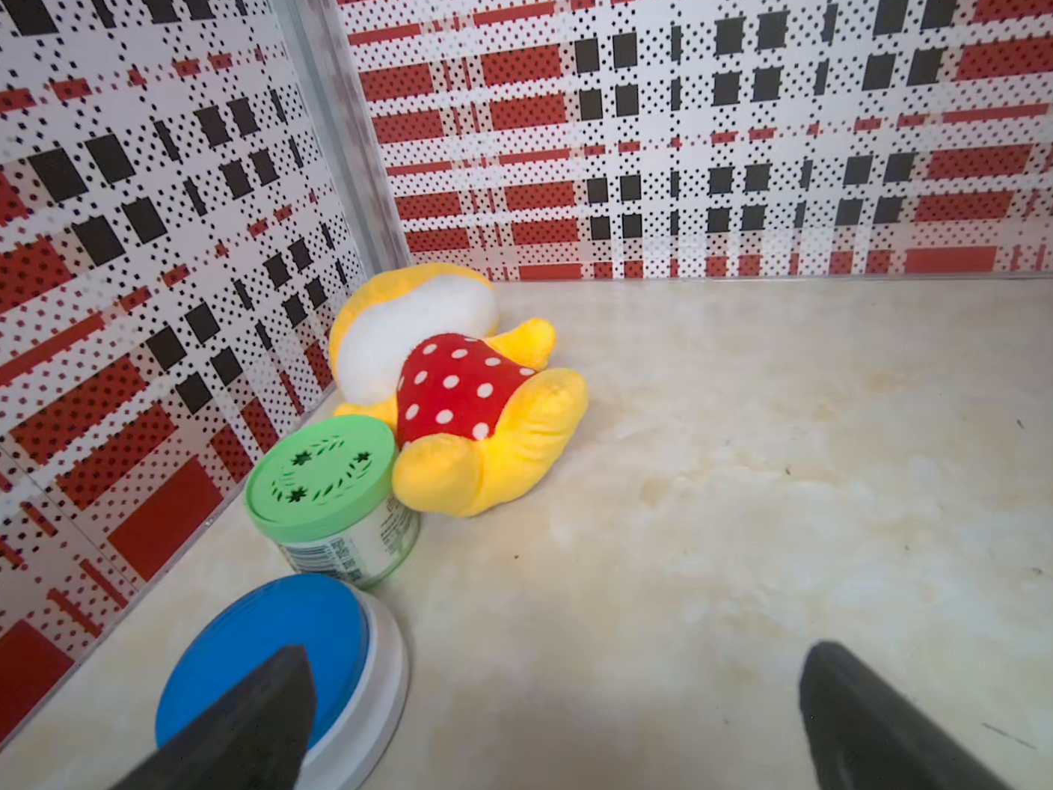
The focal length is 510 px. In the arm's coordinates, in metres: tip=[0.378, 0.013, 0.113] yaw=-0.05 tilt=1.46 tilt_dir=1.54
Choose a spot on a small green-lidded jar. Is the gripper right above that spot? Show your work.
Small green-lidded jar: pixel (321, 499)
Where the gripper would land: below the picture
Error right in the picture ≈ -0.112 m
Error up in the picture ≈ 0.110 m
Picture right, in the arm's axes = (cos(yaw), sin(yaw)) = (cos(-0.05), sin(-0.05)) = (0.999, -0.050)
Picture up, in the arm's axes = (-sin(yaw), cos(yaw)) = (0.050, 0.999)
Move = error right × picture right + error up × picture up = -0.112 × (0.999, -0.050) + 0.110 × (0.050, 0.999) = (-0.106, 0.115) m
Target = tip + move = (0.378, 0.013) + (-0.106, 0.115) = (0.272, 0.128) m
Length of the move = √((-0.106)² + 0.115²) = 0.156 m
Lined up (within 0.02 m)? 0.156 ≥ 0.02, so no
